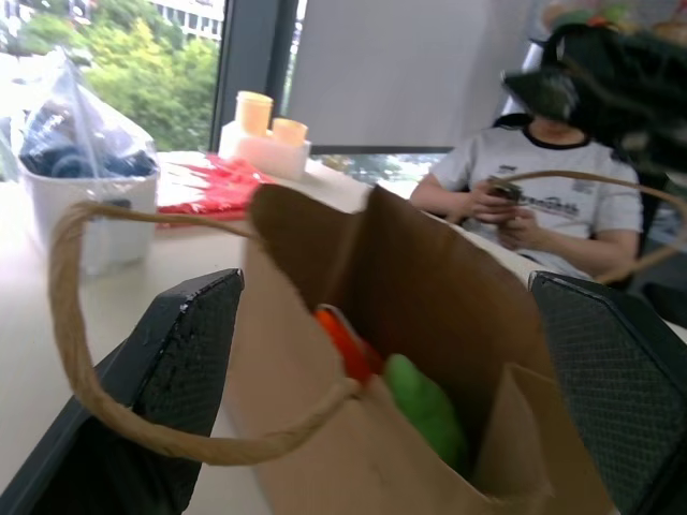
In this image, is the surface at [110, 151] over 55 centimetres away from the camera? no
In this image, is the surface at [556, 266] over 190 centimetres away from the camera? no
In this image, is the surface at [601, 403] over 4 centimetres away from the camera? yes
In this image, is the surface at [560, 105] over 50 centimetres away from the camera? no
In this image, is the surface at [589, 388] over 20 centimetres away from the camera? no
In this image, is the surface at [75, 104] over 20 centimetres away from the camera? yes
